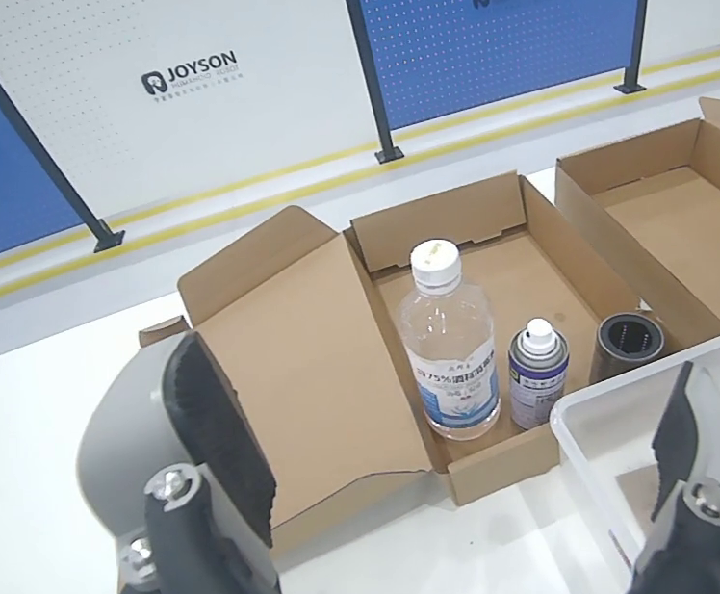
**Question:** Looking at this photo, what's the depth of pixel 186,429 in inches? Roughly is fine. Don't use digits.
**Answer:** four inches

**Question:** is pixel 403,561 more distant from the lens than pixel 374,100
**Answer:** no

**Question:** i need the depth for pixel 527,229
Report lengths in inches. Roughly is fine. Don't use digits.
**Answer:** twenty-two inches

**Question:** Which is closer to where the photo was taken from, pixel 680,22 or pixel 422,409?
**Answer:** pixel 422,409

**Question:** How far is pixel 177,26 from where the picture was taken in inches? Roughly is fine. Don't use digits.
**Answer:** eighty-two inches

